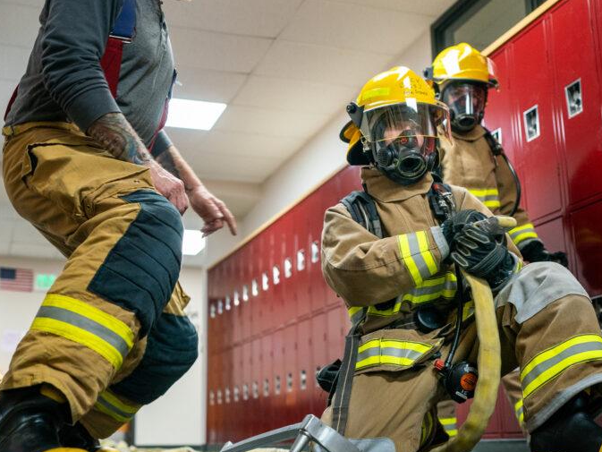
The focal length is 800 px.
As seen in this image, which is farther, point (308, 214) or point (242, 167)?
point (242, 167)

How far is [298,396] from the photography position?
616 centimetres

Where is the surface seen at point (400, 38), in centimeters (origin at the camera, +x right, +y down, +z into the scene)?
(71, -135, 575)

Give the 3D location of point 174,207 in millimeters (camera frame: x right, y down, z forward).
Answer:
(-255, -38, 1603)

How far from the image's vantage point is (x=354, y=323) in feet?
7.54

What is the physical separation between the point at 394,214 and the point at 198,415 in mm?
11446

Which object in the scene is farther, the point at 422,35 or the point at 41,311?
the point at 422,35

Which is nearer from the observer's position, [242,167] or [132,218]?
[132,218]

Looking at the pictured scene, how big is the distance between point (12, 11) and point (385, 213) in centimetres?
391

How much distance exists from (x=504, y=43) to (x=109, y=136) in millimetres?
2777

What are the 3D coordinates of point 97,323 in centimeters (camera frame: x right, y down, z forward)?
(-35, 17, 136)

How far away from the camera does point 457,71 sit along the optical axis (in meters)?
3.23

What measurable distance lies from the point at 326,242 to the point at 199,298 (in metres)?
12.1

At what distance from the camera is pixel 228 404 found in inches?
319

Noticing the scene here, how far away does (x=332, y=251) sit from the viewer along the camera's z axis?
214cm

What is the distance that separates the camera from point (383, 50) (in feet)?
19.4

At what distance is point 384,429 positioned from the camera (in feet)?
6.70

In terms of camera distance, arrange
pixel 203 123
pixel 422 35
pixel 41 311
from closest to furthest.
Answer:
pixel 41 311, pixel 422 35, pixel 203 123

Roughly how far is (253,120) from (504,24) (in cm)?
279

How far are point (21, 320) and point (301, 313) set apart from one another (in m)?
7.93

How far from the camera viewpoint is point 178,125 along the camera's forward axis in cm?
733

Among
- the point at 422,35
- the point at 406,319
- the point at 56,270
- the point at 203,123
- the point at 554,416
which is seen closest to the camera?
the point at 554,416

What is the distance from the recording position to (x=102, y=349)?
4.41ft
